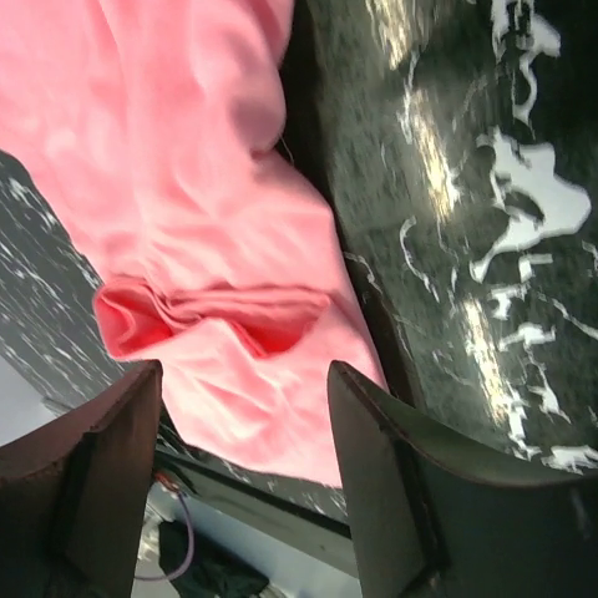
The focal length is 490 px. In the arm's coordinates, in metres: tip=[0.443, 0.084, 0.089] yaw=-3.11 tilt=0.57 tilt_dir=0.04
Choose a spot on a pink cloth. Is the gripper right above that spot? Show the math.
Pink cloth: at (140, 111)
Where the gripper would land: (354, 219)
Gap right in the image ≈ -0.083 m
Gap up in the image ≈ 0.033 m
Image right, in the arm's axes = (cos(yaw), sin(yaw)) = (cos(-3.11), sin(-3.11)) = (-1.000, -0.032)
Image up, in the arm's axes = (-sin(yaw), cos(yaw)) = (0.032, -1.000)
Move = gap right · image right + gap up · image up = -0.083 · (-1.000, -0.032) + 0.033 · (0.032, -1.000) = (0.084, -0.030) m
Target = tip + move = (0.443, 0.084) + (0.084, -0.030) = (0.527, 0.054) m
Distance to move = √(0.084² + (-0.030)²) = 0.089 m
Lined up (within 0.02 m)? 0.089 ≥ 0.02, so no
